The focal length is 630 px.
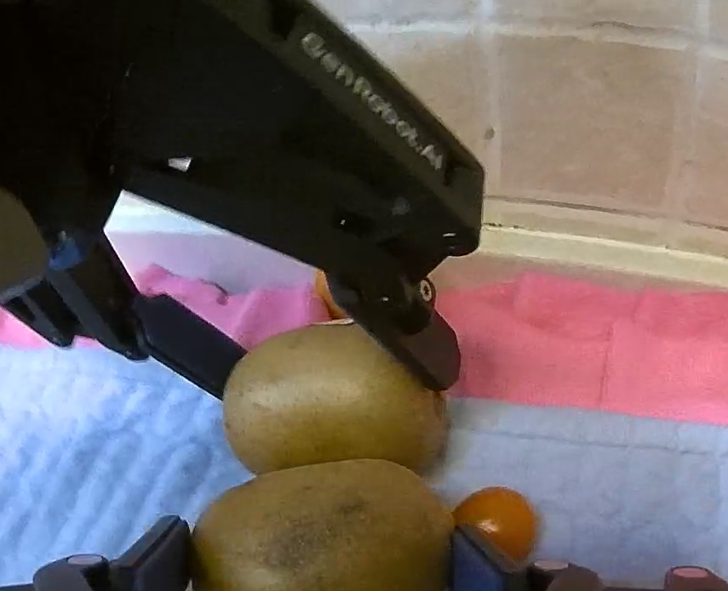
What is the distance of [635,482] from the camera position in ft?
0.588

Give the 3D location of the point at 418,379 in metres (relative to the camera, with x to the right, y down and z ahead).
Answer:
(0.014, 0.021, 0.162)

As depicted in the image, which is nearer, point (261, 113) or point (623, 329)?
point (261, 113)

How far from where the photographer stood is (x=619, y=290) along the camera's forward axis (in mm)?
233

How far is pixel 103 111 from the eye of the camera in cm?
9.2

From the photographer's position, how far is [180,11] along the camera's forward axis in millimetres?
74

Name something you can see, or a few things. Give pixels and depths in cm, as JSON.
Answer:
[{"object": "small orange fruit", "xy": [498, 518], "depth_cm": 16.3}, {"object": "pale blue quilted mat", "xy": [47, 458], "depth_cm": 21.1}]

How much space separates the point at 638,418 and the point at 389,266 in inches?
4.76

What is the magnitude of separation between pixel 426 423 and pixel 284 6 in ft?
0.398

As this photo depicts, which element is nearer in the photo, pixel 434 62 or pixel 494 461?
pixel 494 461

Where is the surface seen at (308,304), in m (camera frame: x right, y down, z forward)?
(-0.021, 0.003, 0.246)

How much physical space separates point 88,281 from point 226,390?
5.3 centimetres

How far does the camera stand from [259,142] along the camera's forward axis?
0.324ft

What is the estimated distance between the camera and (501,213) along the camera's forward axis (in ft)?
0.809

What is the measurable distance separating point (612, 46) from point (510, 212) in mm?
80

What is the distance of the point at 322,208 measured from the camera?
0.114 metres

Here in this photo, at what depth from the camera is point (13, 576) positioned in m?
0.174

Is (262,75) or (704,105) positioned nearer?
(262,75)
